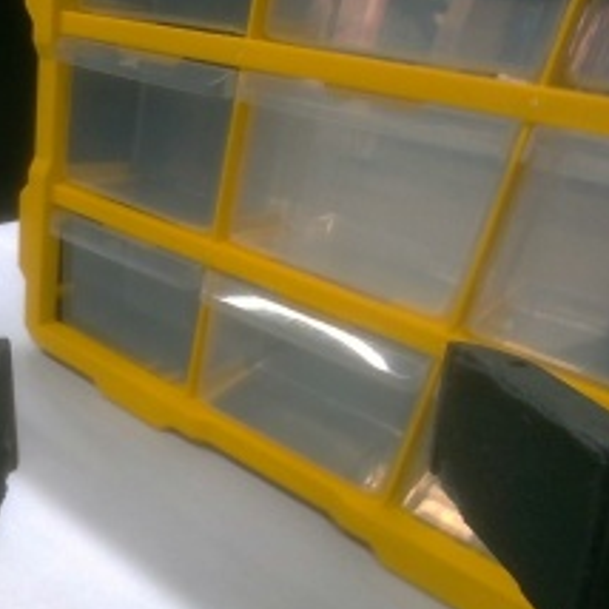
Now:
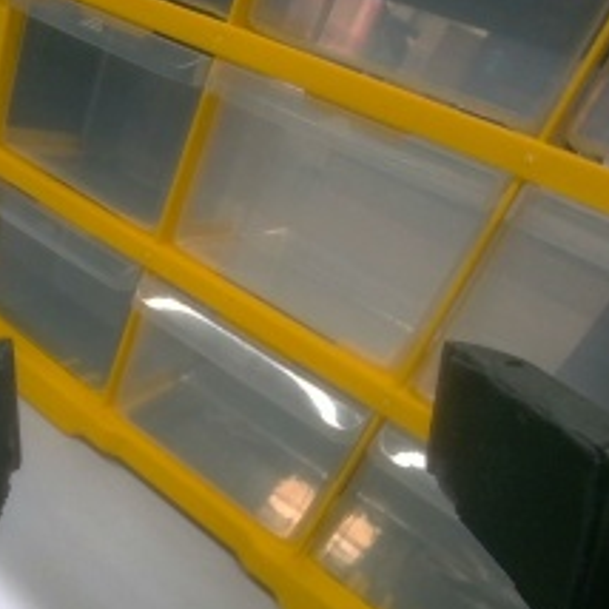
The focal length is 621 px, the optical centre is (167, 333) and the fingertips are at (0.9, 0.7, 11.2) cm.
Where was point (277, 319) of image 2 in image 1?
[332, 290]
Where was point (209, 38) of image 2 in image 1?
[232, 54]
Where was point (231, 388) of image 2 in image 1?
[301, 362]
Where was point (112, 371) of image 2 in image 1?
[190, 365]
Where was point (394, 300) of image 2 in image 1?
[436, 257]
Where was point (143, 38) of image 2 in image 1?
[175, 65]
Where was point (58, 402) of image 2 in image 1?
[147, 402]
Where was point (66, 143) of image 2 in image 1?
[121, 170]
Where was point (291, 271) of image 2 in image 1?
[342, 249]
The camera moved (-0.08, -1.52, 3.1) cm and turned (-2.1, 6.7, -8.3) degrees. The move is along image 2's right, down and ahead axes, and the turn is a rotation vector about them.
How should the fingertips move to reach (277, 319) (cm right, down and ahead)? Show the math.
Match in image 1: (332, 290)
Lens distortion: small
Without the rotation = (332, 290) rotated by (2.1, -6.7, 8.3) degrees = (263, 287)
Disparity in y = 287 - 319 = -32 px
Pixels from centre = 287 - 333 = -46 px
Depth = (focal length × move down - pixels from centre × move ahead) / disparity = (621 × (-1.52) - (-46) × 3.1) / (-32) = (-943.92 - (-142.6)) / (-32) = -801.32 / (-32) = 25.0 cm
Right of the camera = (x - centre x) × depth / focal length = (277 - 167) × 25.0 / 621 = 4.4 cm
Down from the camera = (y - centre y) × depth / focal length = (319 - 333) × 25.0 / 621 = -0.6 cm
Offset = (right, down, depth) - fingertips = (4.4, -0.6, 25.0) - (0.9, 0.7, 11.2) = (3.5, -1.3, 13.8) cm
Would the fingertips close on that exact spot? no
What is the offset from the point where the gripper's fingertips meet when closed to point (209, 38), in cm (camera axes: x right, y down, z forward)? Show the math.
Match in image 1: (232, 54)
Lens distortion: small
Without the rotation = (232, 54) rotated by (2.1, -6.7, 8.3) degrees = (201, 36)
Disparity in x = 201 - 209 = -8 px, too small to triangulate
Depth ≈ 24.3 cm
Right of the camera = (x - centre x) × depth / focal length = (209 - 167) × 24.3 / 621 = 1.6 cm
Down from the camera = (y - centre y) × depth / focal length = (38 - 333) × 24.3 / 621 = -11.5 cm
Offset = (right, down, depth) - fingertips = (1.6, -11.5, 24.3) - (0.9, 0.7, 11.2) = (0.7, -12.2, 13.1) cm
Would the fingertips close on that exact spot? no
